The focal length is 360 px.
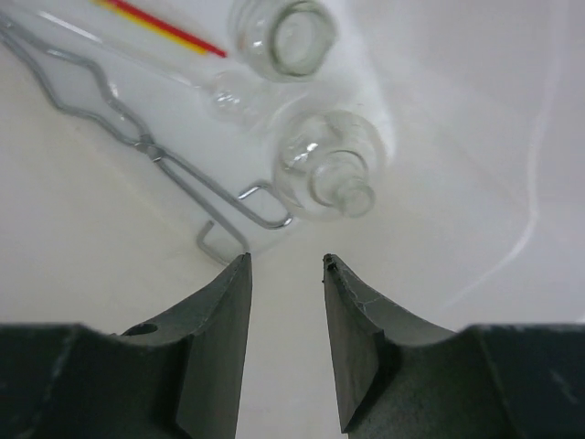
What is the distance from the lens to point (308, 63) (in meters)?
0.166

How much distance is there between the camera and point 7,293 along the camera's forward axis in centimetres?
26.2

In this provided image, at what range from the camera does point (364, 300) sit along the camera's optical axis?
0.095 metres

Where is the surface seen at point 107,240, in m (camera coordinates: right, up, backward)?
(-0.138, -0.014, -0.265)

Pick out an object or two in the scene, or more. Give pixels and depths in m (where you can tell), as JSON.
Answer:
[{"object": "small glass flask", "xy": [330, 169]}, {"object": "thin red rod", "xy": [164, 26], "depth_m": 0.208}]

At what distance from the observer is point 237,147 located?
260 mm

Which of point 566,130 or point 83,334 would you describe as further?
point 566,130

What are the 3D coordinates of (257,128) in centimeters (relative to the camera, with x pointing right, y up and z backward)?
(-2.5, 6.6, -25.7)

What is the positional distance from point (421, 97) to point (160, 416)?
295 millimetres

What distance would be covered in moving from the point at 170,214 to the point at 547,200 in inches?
16.17

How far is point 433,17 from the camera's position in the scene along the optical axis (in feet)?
0.841

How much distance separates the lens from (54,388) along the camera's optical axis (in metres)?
0.031

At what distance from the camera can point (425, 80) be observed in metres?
0.280

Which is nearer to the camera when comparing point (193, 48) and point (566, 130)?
point (193, 48)

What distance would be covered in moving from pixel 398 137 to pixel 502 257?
0.807 ft

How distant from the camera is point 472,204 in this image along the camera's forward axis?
0.370m

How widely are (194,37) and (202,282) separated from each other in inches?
7.60

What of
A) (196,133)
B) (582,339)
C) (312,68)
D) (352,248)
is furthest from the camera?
(352,248)
